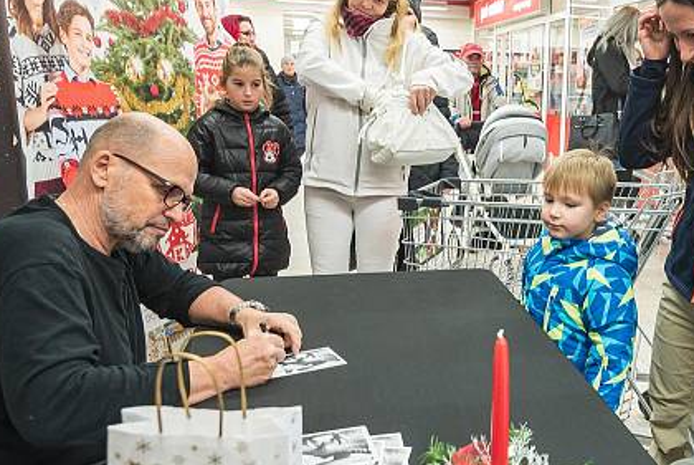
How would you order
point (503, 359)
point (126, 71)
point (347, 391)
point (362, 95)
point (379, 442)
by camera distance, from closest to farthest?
1. point (503, 359)
2. point (379, 442)
3. point (347, 391)
4. point (362, 95)
5. point (126, 71)

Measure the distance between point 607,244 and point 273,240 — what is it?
6.84 feet

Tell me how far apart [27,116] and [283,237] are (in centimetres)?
129

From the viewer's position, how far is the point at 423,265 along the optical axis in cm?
329

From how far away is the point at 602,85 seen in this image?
5337mm

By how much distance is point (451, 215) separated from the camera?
2.69 metres

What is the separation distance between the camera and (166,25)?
4656mm

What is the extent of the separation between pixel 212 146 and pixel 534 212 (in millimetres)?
1517

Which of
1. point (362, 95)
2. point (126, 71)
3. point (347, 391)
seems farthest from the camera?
point (126, 71)

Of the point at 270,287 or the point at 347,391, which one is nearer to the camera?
the point at 347,391

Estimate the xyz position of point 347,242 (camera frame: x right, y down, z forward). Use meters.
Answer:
(0.01, 0.05, 3.45)

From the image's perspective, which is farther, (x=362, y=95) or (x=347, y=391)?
(x=362, y=95)

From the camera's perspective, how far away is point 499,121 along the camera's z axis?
4.36 meters

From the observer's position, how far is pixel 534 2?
1326cm

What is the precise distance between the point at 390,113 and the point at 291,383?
187cm

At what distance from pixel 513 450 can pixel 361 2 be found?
8.32ft

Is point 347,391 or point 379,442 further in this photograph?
point 347,391

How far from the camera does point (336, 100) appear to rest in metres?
3.31

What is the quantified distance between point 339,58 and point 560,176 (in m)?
1.54

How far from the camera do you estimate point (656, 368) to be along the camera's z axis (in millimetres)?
2037

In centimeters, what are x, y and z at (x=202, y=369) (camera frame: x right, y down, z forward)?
(-26, 26, 142)

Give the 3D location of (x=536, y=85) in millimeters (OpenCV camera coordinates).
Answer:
(3468, -2682, 13582)

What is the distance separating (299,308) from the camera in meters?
2.06
